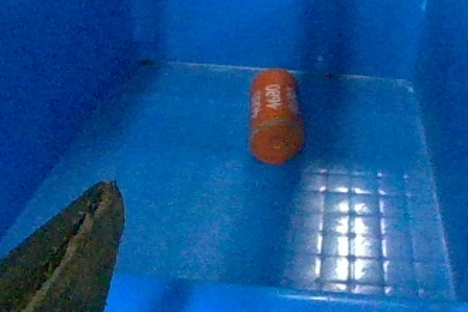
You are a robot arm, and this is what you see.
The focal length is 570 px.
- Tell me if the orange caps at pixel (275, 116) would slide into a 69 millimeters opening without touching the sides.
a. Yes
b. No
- a. Yes
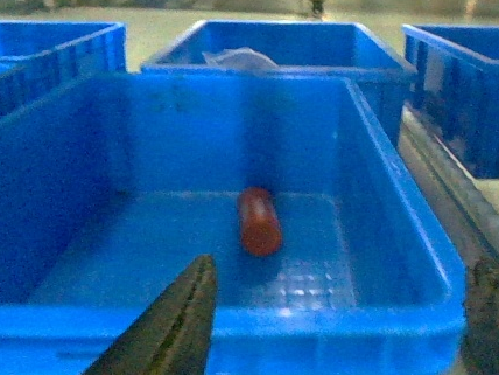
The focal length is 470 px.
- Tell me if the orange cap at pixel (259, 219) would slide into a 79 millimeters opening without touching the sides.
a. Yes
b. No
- a. Yes
